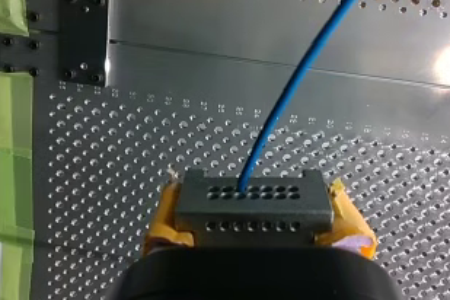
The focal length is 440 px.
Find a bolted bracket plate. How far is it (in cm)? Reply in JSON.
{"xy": [82, 5], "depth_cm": 46.2}
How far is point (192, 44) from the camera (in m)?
0.47
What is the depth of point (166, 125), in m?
0.49
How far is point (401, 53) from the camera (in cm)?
44.9
